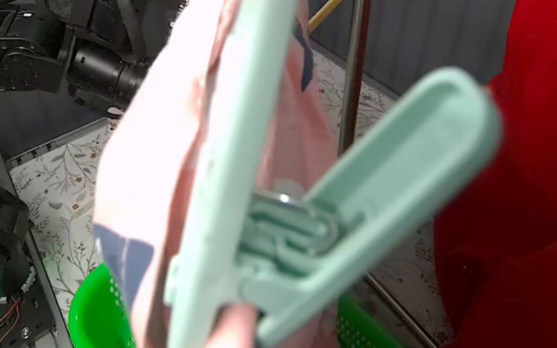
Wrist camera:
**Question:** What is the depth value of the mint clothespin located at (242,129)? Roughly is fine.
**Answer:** 6 cm

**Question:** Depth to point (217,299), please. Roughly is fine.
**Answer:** 7 cm

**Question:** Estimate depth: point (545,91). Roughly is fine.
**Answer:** 46 cm

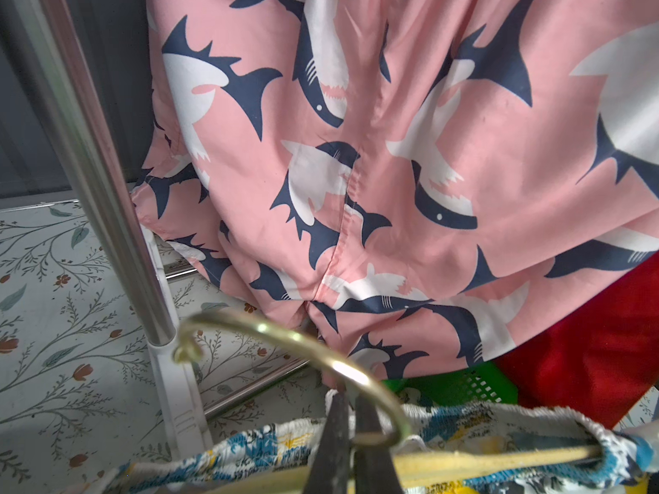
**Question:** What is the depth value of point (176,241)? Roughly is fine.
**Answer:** 37 cm

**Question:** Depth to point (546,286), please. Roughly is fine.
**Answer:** 19 cm

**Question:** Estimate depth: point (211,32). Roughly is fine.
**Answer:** 21 cm

